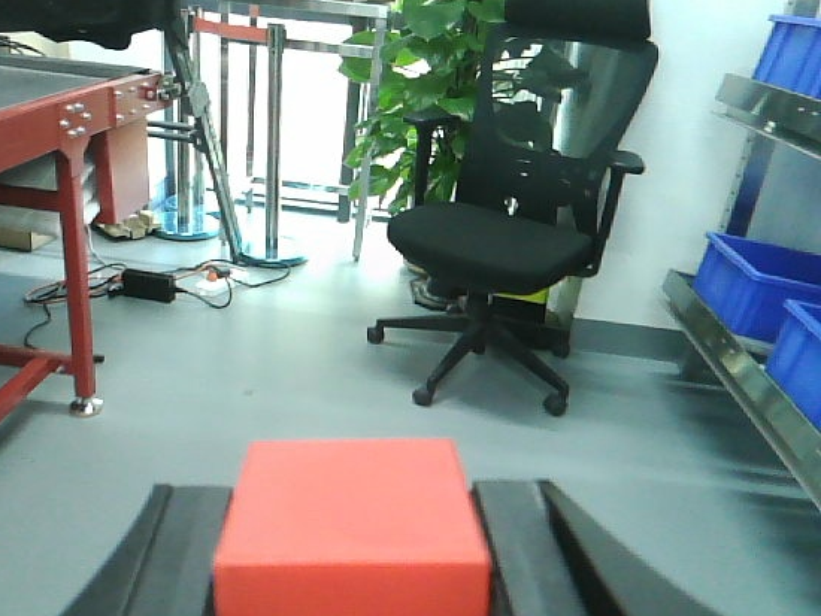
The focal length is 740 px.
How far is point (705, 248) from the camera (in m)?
2.245
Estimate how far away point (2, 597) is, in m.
1.345
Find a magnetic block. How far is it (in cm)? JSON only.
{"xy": [351, 564], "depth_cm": 8.7}
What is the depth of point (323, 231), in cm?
343.7
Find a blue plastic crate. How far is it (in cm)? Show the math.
Pixel: (793, 366)
Endpoints: (793, 302), (793, 401)
Size in pixels = 401 - 302 = 99 px
Real size ~ 20.8 cm
Depth = focal length * real size / size in pixels = 740 * 20.8 / 99 = 155.5 cm
